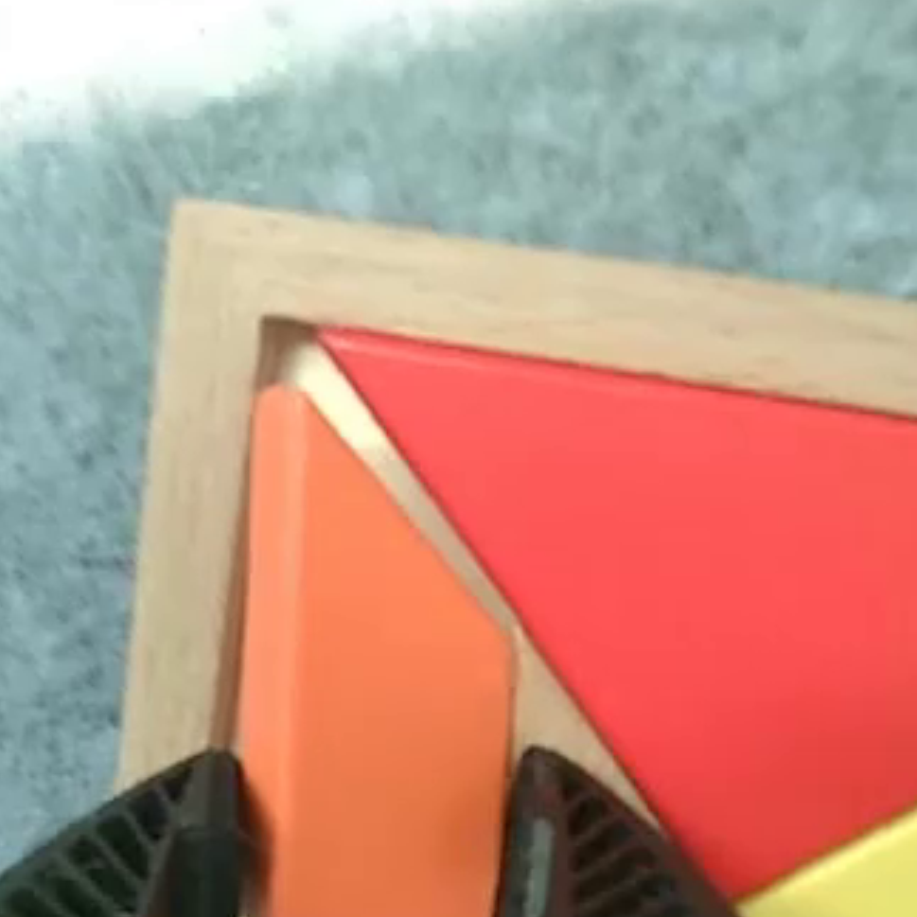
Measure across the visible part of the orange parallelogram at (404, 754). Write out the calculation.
Physical span: about 2.7 cm
Opposite edges: (233, 745), (508, 761)
Apparent span = sqrt((508 - 233)^2 + (761 - 745)^2) = 275 px
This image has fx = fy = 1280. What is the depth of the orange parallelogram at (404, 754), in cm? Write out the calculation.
Distance from the camera = focal length * physical span / apparent span = 1280 * 2.7 / 275 = 12.6 cm
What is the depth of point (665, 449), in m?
0.12
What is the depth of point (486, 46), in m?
0.12
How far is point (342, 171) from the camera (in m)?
0.12
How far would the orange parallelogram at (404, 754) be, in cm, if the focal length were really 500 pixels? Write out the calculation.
Distance from the camera = focal length * physical span / apparent span = 500 * 2.7 / 275 = 4.9 cm
